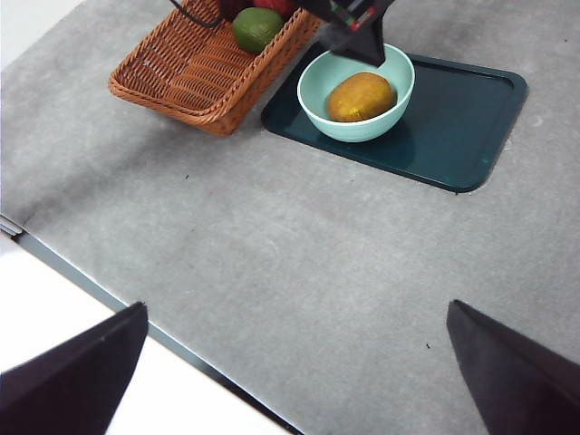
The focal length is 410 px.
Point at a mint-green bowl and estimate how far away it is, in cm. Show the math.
Pixel: (329, 70)
Opposite edges: (300, 102), (411, 88)
Apparent size = √((411 - 300)² + (102 - 88)²) = 112 px
Real size ≈ 11.3 cm
Distance from the camera = focal length · real size / apparent size = 410 · 11.3 / 112 = 41.4 cm
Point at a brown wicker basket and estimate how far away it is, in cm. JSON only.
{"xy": [188, 72], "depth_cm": 57.5}
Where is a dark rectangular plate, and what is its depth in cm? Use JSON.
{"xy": [446, 142], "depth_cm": 42.6}
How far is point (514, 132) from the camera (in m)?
0.419
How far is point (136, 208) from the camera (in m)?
0.481
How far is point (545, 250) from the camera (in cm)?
35.2
